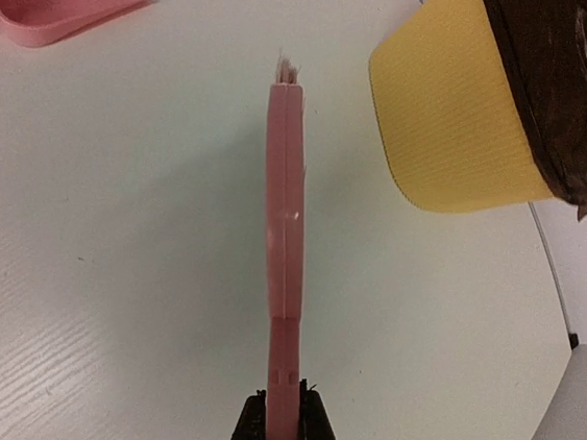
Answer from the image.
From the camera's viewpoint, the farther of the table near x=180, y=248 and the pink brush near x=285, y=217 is the table.
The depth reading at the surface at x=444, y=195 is 31 cm.
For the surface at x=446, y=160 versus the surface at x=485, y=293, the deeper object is the surface at x=485, y=293.
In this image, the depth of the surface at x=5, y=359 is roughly 17 cm.
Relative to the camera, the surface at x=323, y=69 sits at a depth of 32 cm.
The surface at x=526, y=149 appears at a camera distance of 21 cm.
